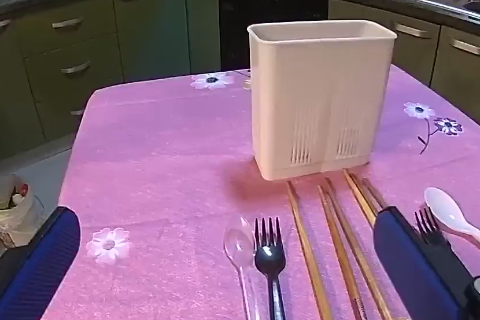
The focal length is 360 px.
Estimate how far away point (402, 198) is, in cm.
33.9
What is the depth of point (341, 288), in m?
0.25
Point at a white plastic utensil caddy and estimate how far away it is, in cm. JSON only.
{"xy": [320, 76], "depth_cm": 32.2}
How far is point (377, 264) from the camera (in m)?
0.27
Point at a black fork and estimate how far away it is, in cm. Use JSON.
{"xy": [269, 248], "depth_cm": 29.2}
